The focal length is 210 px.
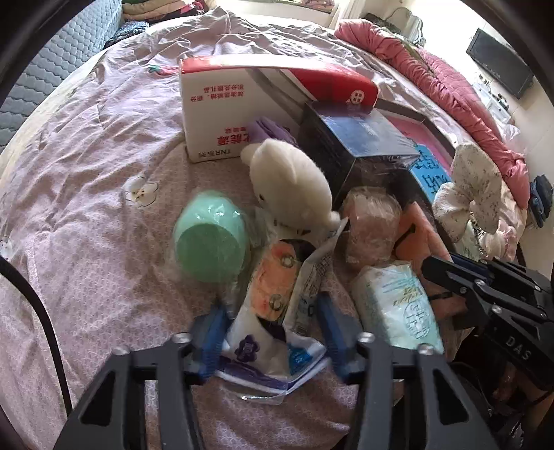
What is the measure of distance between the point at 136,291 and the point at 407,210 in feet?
0.654

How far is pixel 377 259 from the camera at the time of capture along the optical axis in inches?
5.32

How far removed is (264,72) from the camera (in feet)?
0.381

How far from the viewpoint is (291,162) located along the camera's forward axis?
0.303 ft

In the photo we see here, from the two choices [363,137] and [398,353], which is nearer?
[398,353]

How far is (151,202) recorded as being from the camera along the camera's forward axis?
0.133 meters

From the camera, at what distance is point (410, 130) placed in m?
0.269

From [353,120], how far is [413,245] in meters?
0.107

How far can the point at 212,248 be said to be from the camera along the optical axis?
0.100 meters

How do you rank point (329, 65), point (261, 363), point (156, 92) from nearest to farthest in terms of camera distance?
1. point (261, 363)
2. point (329, 65)
3. point (156, 92)

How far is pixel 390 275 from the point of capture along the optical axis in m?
0.118

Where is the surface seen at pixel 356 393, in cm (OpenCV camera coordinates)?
(5.0, 9.3, 10.0)

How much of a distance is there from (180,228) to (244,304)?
4.9 centimetres

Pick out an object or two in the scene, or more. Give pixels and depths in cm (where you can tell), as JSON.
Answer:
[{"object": "pink quilt", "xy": [449, 76]}, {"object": "white plush bear", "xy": [291, 187], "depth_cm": 9.6}, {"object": "lilac bedspread", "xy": [87, 207]}, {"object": "dark blue box", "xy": [363, 138], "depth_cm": 12.6}, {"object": "orange packet", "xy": [277, 277], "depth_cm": 10.9}]

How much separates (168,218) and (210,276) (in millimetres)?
58

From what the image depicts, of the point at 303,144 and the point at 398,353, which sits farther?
the point at 303,144

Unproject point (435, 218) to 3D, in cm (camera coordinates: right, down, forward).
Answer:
(13.2, -1.9, 13.7)

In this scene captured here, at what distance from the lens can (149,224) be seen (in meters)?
0.126
